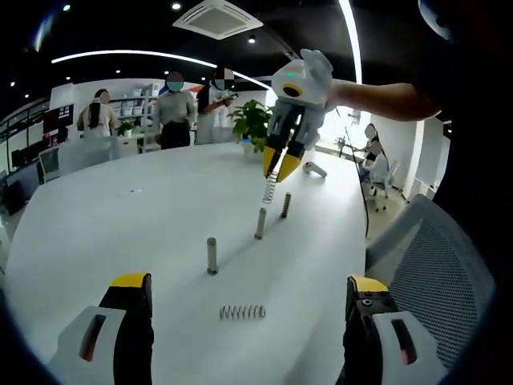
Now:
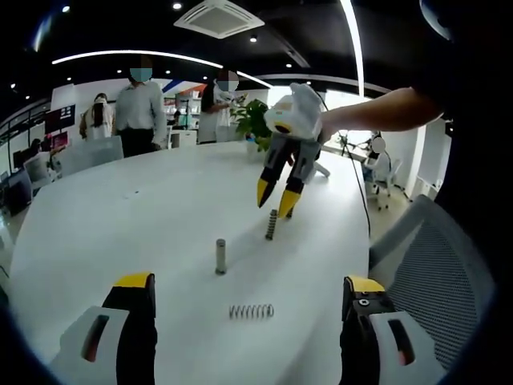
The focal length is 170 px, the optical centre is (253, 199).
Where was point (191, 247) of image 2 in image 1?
[185, 247]
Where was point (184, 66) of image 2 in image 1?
[183, 66]
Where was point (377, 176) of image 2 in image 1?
[375, 178]
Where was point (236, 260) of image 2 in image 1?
[229, 260]
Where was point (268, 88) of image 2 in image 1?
[266, 89]
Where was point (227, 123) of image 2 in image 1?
[223, 123]
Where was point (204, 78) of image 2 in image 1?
[202, 79]
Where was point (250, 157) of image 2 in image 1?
[247, 156]
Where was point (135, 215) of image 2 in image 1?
[130, 215]
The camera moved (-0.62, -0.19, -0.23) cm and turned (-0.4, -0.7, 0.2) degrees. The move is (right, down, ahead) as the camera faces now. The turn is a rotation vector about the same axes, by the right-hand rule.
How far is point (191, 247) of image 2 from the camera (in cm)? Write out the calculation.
Match in image 1: (185, 247)
Lens distortion: too large to triangulate
Depth by eye ≈ 26.3 cm
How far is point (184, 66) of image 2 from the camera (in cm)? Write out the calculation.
Match in image 1: (183, 66)
Lens distortion: too large to triangulate
Depth by eye ≈ 351.7 cm
